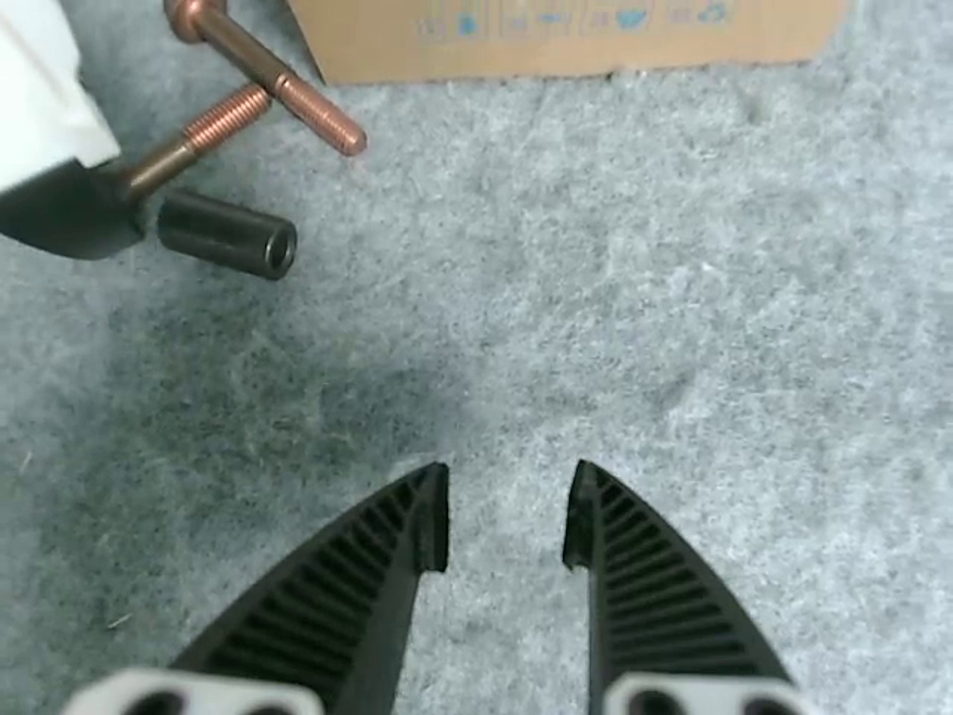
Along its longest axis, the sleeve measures 1.5 inches.
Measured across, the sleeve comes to 0.7 inches.
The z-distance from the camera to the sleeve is 7.4 inches.
